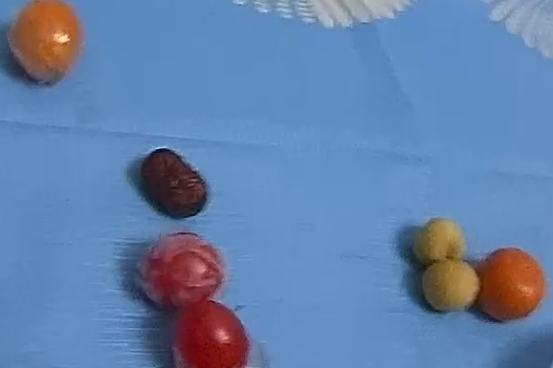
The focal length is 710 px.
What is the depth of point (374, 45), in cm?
45.5
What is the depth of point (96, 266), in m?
0.29
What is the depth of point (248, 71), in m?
0.40
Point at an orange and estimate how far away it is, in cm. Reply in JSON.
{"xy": [513, 283], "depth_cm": 33.8}
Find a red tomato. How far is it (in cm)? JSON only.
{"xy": [210, 339], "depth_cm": 25.9}
